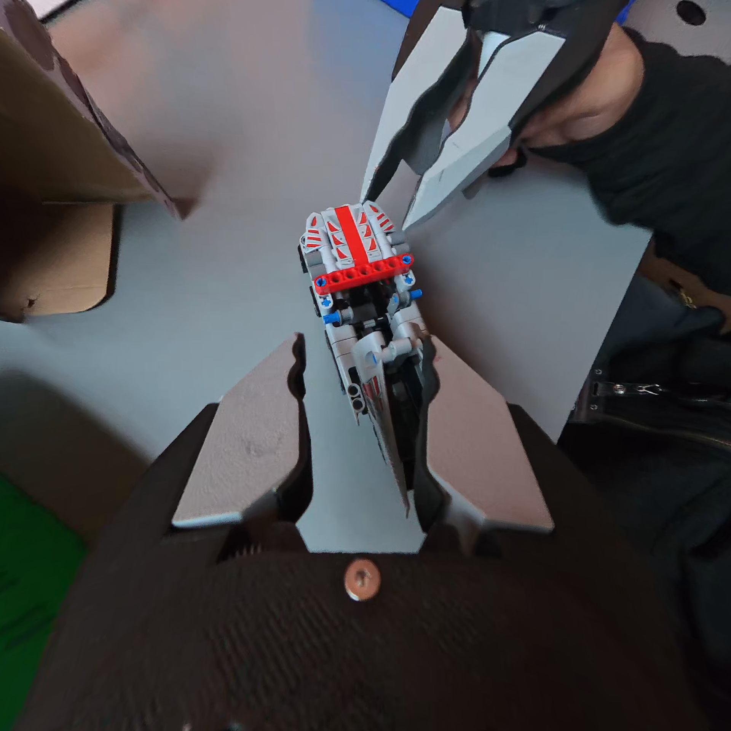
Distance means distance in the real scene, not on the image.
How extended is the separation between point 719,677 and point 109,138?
1.651ft

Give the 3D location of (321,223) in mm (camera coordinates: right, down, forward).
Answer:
(-23, -76, 163)

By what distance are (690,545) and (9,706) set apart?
0.372 m

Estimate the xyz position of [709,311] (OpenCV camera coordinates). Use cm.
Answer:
(41.5, -6.6, 37.0)

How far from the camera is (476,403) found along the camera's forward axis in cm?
9.1

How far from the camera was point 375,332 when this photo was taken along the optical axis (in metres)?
0.149

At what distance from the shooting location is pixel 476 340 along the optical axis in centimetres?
24.0

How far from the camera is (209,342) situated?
0.718 feet

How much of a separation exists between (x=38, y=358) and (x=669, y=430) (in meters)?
0.475

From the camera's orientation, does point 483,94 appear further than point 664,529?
No

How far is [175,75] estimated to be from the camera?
256 millimetres

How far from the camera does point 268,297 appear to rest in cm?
22.9

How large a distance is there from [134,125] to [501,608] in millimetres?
364

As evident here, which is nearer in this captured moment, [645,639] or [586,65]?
[645,639]

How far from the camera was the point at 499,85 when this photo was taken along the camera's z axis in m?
0.145

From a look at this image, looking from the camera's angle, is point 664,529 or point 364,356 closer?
point 364,356

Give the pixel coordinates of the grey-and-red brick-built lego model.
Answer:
(358, 276)

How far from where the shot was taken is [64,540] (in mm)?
174

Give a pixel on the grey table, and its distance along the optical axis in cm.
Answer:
(198, 296), 22.4 cm
